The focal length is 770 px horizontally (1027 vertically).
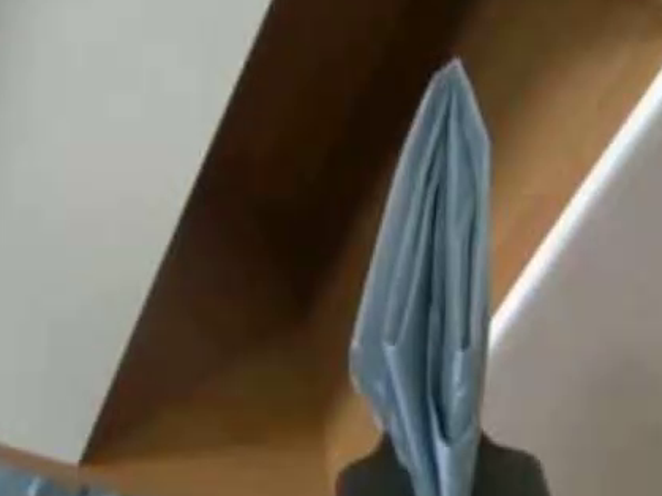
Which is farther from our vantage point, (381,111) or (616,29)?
(381,111)

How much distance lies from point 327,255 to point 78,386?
0.935 feet

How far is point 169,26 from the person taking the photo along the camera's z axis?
0.400 metres

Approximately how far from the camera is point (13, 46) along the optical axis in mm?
382

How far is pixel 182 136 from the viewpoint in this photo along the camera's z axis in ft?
1.412

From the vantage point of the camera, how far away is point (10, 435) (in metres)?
0.496

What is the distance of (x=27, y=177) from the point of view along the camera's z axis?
1.367 ft

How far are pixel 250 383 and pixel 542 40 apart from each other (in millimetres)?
308

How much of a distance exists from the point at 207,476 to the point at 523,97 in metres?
0.305

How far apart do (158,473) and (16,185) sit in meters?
0.194

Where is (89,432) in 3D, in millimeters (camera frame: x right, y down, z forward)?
(-160, 92, 514)

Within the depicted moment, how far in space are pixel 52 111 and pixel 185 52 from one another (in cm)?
7.0

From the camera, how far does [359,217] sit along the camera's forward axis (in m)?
0.687

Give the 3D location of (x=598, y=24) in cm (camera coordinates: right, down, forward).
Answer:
(16.9, -10.5, 49.3)

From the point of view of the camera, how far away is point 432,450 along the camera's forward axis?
11.6 centimetres

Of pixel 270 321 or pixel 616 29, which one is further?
pixel 270 321

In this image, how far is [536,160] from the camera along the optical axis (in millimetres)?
516

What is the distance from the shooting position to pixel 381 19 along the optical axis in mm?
726

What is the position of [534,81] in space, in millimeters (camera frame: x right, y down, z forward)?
(140, -85, 535)

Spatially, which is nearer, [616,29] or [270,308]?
[616,29]

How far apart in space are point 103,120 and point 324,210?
1.163 feet
